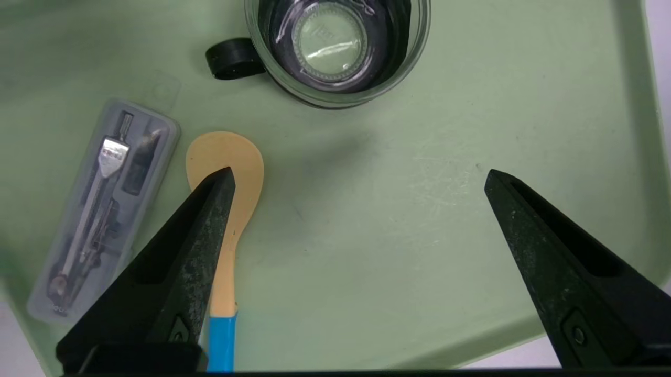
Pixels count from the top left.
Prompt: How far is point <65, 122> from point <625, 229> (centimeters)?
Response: 34.2cm

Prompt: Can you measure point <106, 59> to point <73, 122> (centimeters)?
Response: 3.8cm

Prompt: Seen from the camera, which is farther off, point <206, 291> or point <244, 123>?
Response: Point <244, 123>

